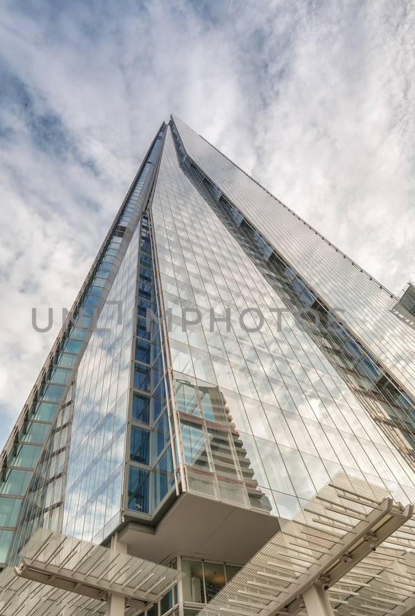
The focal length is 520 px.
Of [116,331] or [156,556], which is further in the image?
[116,331]

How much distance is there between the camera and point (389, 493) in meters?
16.2

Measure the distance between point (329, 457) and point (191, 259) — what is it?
26057 mm

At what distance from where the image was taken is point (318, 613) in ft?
55.7

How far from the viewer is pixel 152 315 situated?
124 feet

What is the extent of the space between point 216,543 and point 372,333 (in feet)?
171

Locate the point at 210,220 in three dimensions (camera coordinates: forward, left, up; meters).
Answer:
(80.19, -0.30, 13.33)

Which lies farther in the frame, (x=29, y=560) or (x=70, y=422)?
(x=70, y=422)

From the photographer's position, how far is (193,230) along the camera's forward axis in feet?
214

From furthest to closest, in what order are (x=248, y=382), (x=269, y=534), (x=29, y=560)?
1. (x=248, y=382)
2. (x=269, y=534)
3. (x=29, y=560)

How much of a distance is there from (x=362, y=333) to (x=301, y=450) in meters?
45.4

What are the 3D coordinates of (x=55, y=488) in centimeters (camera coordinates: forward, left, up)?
(3628, 1079, -1273)

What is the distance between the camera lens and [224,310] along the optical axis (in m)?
40.7

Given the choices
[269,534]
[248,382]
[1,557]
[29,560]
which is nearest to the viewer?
[29,560]

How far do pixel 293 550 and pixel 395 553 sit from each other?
3832 mm

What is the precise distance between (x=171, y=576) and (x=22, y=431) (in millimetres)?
33241

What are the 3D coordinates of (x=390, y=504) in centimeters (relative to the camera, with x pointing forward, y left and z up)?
(1581, -546, -588)

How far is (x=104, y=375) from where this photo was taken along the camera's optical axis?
3672cm

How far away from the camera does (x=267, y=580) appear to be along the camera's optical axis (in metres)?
17.4

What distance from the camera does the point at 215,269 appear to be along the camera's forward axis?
170 ft

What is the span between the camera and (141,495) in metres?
24.3

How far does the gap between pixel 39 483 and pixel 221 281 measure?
76.8ft

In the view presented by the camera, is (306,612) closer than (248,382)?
Yes
